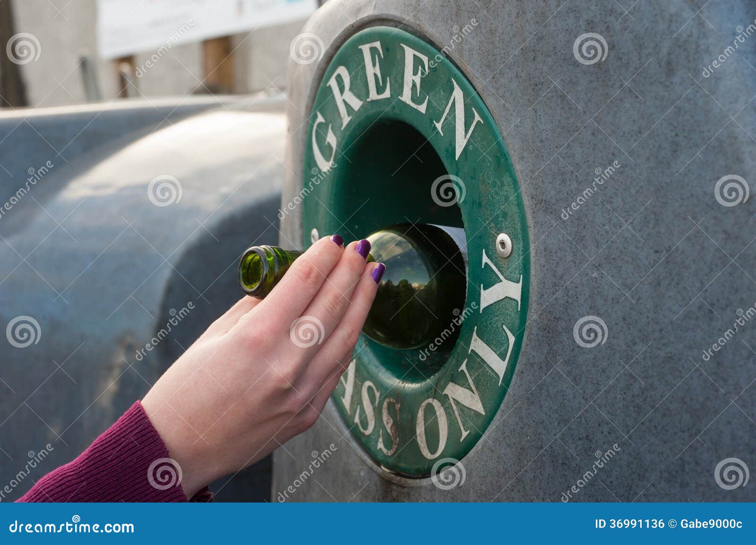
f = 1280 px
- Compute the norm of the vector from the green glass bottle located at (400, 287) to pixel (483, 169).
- Around 11.4 cm.
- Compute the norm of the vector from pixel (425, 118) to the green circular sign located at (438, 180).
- Around 10.7 cm.
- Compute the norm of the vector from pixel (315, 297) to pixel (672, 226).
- Around 22.1 cm.
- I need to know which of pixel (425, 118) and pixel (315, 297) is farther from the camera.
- Pixel (425, 118).
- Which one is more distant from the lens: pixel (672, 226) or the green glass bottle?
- The green glass bottle.
